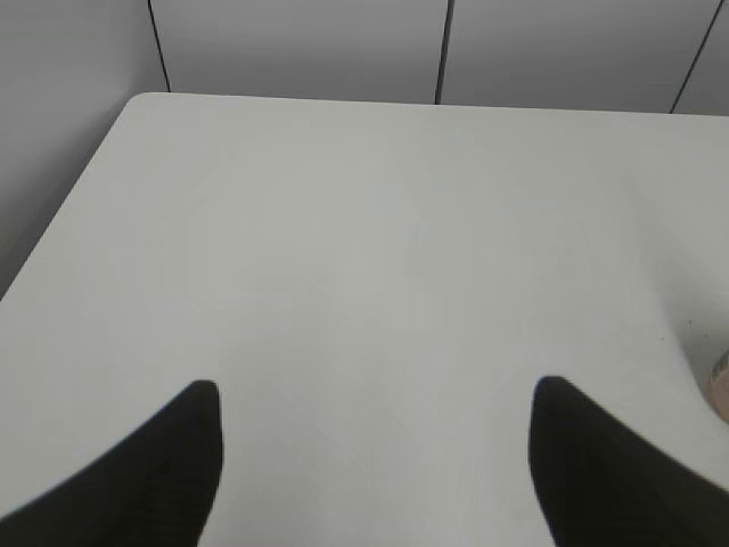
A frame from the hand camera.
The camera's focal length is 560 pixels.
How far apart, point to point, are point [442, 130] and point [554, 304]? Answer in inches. 9.8
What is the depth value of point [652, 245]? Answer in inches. 18.1
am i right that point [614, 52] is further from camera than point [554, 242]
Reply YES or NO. YES
